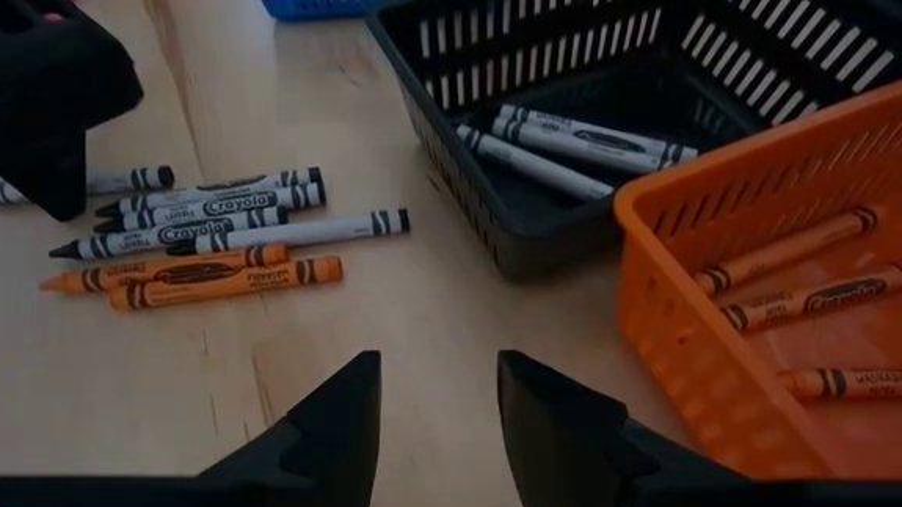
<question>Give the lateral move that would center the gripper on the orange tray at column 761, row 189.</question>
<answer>Right 9 centimeters.</answer>
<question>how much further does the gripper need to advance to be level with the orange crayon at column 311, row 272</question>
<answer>Around 7 centimeters.</answer>
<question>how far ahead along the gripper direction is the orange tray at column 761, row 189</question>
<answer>Around 5 centimeters.</answer>
